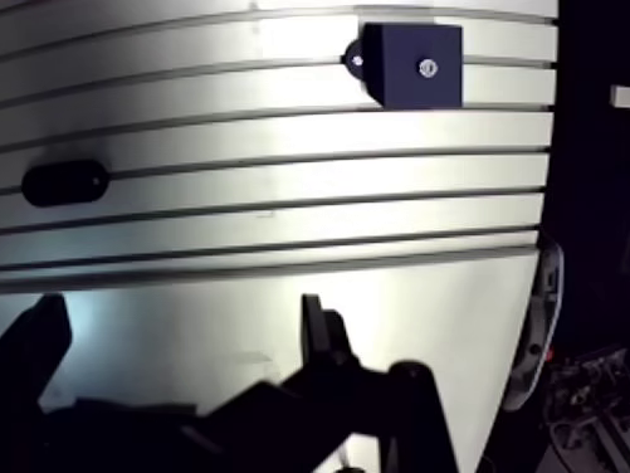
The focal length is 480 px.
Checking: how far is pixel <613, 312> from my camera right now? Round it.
195 cm
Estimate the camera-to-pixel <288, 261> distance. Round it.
55 cm
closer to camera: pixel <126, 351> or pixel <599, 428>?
Pixel <126, 351>
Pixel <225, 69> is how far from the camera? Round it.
45 cm
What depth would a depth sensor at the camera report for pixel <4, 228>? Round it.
49 cm
